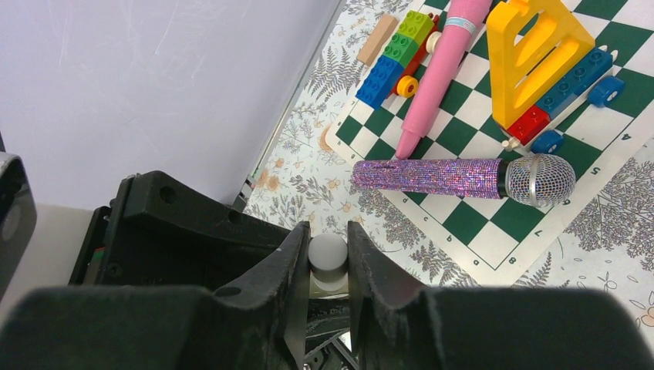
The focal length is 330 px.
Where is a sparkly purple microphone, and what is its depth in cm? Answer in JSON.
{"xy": [463, 176], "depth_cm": 34.0}
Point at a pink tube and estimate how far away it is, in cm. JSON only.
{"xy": [439, 69], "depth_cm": 39.6}
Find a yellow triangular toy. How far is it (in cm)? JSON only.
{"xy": [532, 54], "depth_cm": 24.7}
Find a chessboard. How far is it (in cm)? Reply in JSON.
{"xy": [594, 127], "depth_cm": 31.1}
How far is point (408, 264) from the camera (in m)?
0.40
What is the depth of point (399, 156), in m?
0.42
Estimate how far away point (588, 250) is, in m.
0.30
